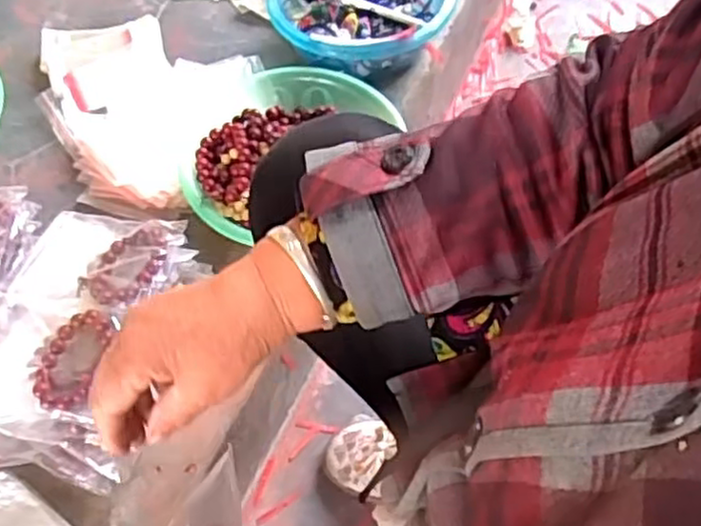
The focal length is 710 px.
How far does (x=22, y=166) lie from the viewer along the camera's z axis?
2.697ft

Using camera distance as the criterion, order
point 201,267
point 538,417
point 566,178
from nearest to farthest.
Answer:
point 538,417, point 566,178, point 201,267

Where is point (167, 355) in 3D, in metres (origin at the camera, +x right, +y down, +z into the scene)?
(-0.095, 0.048, 0.356)

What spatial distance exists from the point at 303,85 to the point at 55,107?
0.310 meters

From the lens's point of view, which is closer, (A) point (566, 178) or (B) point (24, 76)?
(A) point (566, 178)

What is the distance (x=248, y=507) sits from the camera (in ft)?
2.612

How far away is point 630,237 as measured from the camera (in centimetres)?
25.8

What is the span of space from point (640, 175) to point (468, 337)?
16.2 centimetres

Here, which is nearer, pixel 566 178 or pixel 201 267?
pixel 566 178

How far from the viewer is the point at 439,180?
0.368 meters

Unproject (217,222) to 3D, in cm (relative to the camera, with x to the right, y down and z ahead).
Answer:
(-13.6, -4.0, 70.8)

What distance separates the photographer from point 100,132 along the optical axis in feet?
2.715

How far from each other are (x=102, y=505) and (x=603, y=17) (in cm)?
104.7

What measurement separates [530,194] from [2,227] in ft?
1.835

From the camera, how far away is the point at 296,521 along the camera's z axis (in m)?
0.792

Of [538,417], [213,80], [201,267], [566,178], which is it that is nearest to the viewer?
[538,417]

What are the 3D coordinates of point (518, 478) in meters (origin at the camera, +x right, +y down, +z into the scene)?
(0.052, 0.069, 0.230)

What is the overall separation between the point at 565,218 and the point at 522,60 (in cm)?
84.9

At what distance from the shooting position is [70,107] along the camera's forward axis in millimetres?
857

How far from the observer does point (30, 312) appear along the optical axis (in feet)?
2.224

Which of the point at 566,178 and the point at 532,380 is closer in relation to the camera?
the point at 532,380

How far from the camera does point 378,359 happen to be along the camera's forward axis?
1.658 feet

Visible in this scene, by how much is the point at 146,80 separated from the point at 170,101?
2.17 inches
